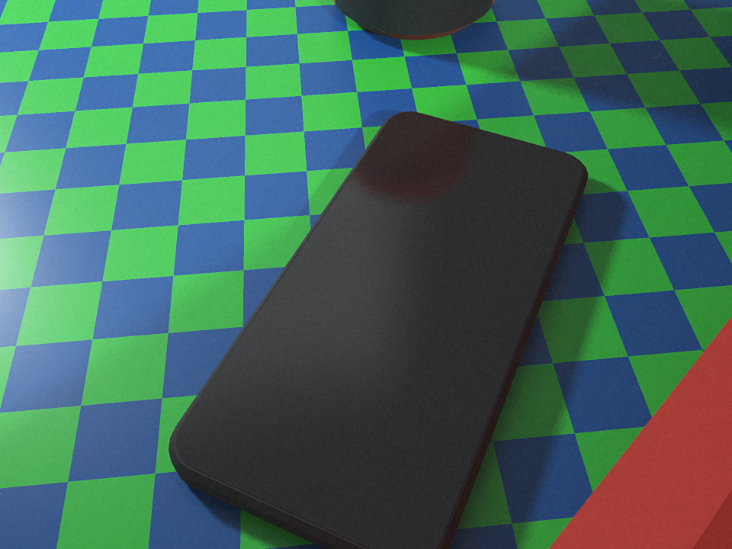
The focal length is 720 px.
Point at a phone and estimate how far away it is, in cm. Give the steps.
Location: (387, 341)
Edge pixels: (272, 285), (514, 376)
Size in pixels = √((514 - 272)² + (376 - 285)²) = 259 px
Actual size ≈ 6.8 cm
Distance from the camera = focal length · actual size / size in pixels = 720 · 6.8 / 259 = 18.9 cm
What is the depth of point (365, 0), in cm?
27.1
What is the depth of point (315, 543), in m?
0.157
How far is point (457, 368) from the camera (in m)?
0.178
